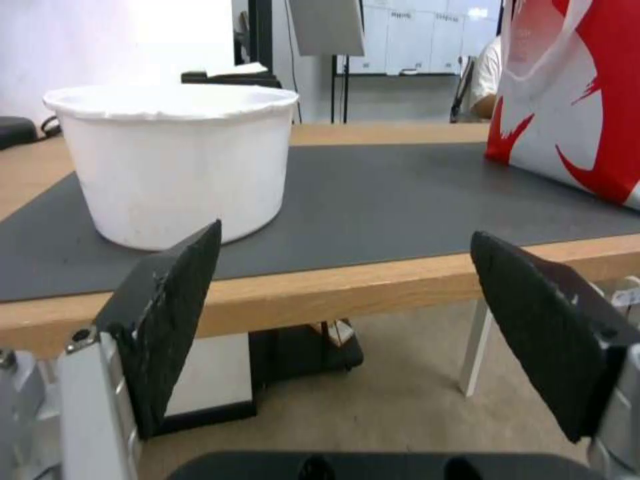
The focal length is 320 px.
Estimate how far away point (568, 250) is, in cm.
32.6
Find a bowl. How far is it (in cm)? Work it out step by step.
Pixel: (177, 169)
Edges: (75, 169), (286, 164)
Size in pixels = √((286 − 75)² + (169 − 164)²) = 211 px
Real size ≈ 18.6 cm
Depth = focal length × real size / size in pixels = 320 × 18.6 / 211 = 28.2 cm
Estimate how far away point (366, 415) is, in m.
1.162
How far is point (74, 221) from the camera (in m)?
0.340
